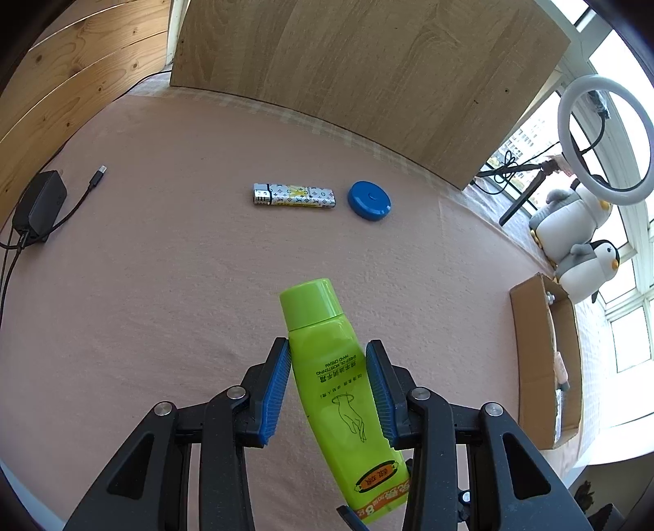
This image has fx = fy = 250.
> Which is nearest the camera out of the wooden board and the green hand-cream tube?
The green hand-cream tube
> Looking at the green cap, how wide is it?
28 mm
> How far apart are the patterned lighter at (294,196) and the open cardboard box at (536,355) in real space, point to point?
380 mm
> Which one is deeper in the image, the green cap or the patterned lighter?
The patterned lighter
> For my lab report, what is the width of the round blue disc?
52 mm
